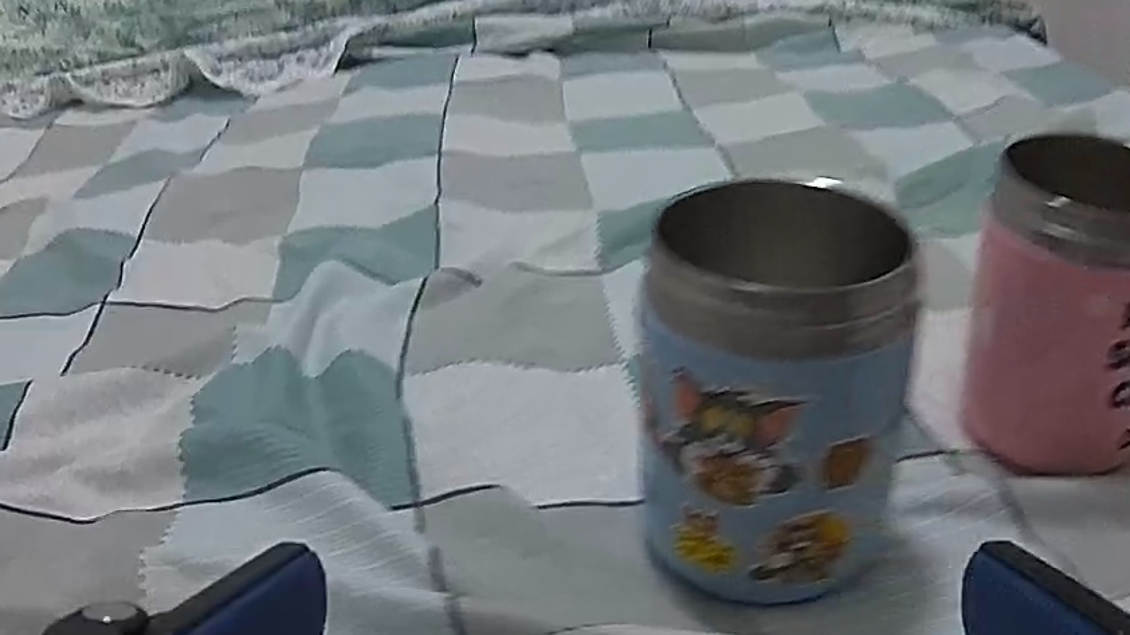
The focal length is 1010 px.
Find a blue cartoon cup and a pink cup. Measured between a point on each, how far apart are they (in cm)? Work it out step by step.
Blue cartoon cup: pixel (773, 396), depth ≈ 26.6 cm
Pink cup: pixel (1062, 322), depth ≈ 32.9 cm
Offset in the image plane ≈ 11.2 cm
Depth offset = 32.9 - 26.6 = 6.3 cm
Total distance = √(offset in the image plane² + depth offset²) = √(11.2² + 6.3²) = 12.9 cm
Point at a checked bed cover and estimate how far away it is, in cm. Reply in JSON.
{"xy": [48, 376], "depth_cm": 40.8}
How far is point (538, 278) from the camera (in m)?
0.53
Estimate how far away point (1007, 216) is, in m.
0.34
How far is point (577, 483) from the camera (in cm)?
36.2
